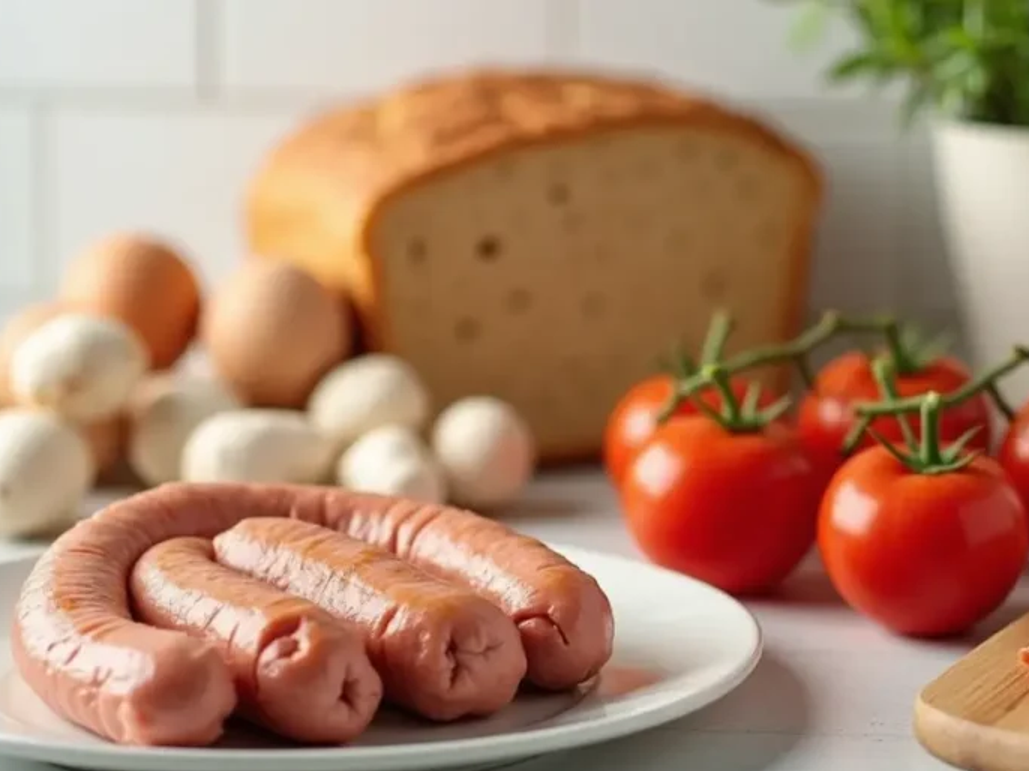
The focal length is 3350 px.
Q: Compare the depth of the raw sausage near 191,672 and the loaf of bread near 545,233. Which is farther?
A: The loaf of bread.
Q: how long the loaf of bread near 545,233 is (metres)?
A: 0.214 m.
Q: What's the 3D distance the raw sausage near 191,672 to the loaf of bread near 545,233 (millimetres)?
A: 402 mm.
